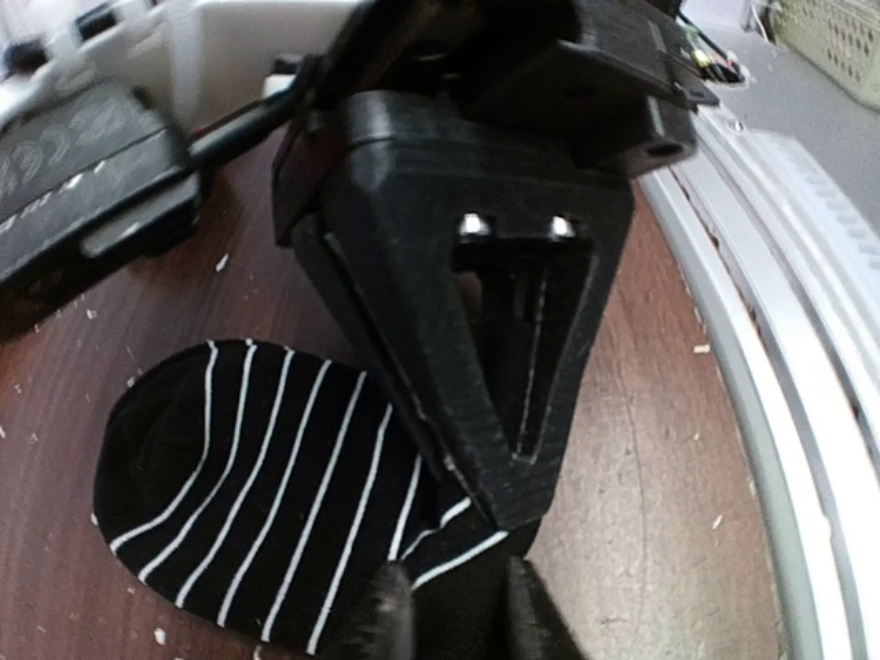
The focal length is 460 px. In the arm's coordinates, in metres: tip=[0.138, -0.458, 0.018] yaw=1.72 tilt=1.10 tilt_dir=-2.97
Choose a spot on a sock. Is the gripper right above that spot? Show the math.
Sock: pixel (261, 481)
Spot straight below the gripper: (456, 579)
Gap right in the image ≈ -0.052 m
Gap up in the image ≈ 0.024 m
Image right, in the arm's axes = (cos(yaw), sin(yaw)) = (cos(1.72), sin(1.72)) = (-0.149, 0.989)
Image up, in the arm's axes = (-sin(yaw), cos(yaw)) = (-0.989, -0.149)
Move = gap right × image right + gap up × image up = -0.052 × (-0.149, 0.989) + 0.024 × (-0.989, -0.149) = (-0.016, -0.055) m
New position = tip + move = (0.138, -0.458) + (-0.016, -0.055) = (0.122, -0.513) m
Length of the move = √((-0.016)² + (-0.055)²) = 0.057 m
Lined up (within 0.02 m)? 0.057 ≥ 0.02, so no
